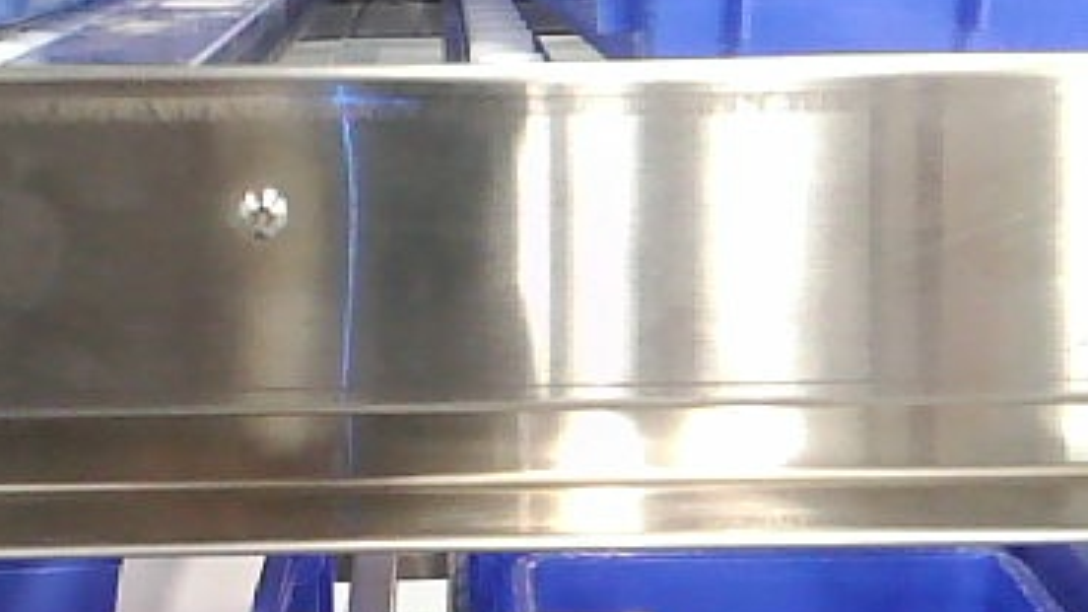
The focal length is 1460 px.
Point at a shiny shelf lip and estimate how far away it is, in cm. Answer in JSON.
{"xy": [456, 294], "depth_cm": 27.7}
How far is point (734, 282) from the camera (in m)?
0.278
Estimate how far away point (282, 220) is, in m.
0.273
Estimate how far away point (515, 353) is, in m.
0.279
